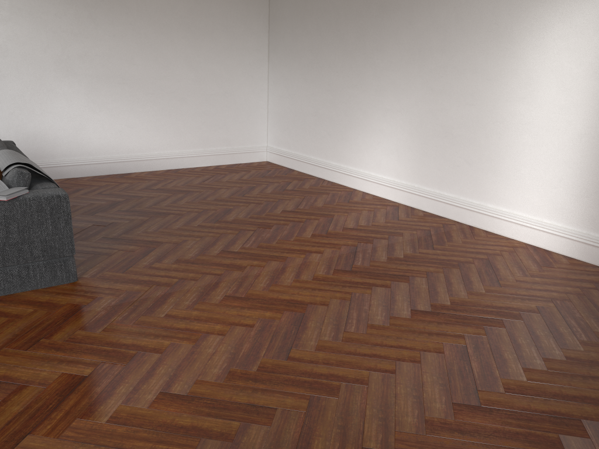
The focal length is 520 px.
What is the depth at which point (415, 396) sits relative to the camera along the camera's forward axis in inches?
99.2

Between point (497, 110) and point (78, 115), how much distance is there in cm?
503

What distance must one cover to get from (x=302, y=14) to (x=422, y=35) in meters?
2.26

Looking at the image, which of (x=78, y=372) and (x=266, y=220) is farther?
(x=266, y=220)

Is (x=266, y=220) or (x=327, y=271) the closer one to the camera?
(x=327, y=271)

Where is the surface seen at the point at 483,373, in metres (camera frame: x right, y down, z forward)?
(0.97, 0.73, 2.72)

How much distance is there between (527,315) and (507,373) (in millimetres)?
788

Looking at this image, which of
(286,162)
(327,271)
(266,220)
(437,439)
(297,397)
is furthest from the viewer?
(286,162)

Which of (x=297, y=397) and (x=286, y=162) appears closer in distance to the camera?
(x=297, y=397)

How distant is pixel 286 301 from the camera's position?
347cm

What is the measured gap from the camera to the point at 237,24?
7524mm

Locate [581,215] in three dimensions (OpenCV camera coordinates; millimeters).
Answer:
(2385, -173, 4391)

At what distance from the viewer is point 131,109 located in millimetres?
6998

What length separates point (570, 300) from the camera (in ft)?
12.0

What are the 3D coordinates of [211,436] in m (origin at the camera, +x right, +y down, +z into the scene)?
(-0.37, 0.85, 2.20)

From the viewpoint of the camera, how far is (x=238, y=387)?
2.53m

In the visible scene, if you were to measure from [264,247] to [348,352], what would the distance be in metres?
1.78

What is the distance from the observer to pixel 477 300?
359 centimetres

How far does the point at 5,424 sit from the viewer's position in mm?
2227

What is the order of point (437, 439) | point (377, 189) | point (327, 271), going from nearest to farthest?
1. point (437, 439)
2. point (327, 271)
3. point (377, 189)

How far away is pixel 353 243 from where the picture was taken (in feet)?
15.3

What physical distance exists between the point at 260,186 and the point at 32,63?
308 cm

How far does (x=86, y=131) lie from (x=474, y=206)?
4.89 m
